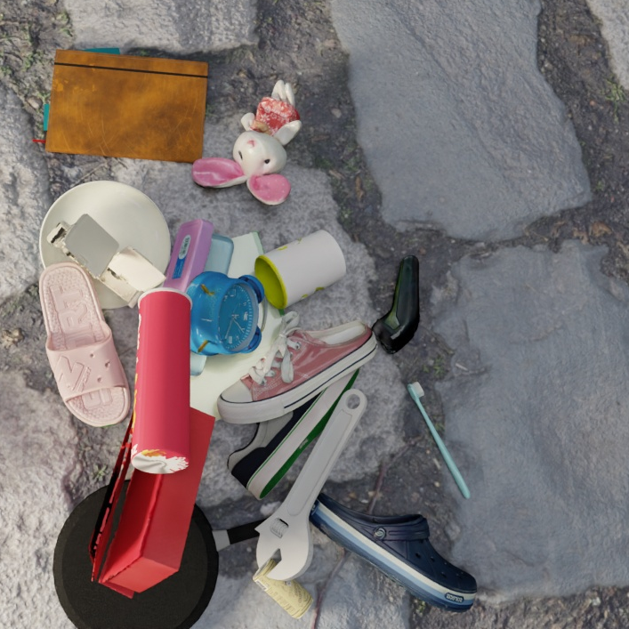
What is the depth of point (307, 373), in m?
1.07
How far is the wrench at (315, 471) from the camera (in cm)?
108.7
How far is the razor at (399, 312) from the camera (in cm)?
119.6
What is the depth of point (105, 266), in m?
1.02
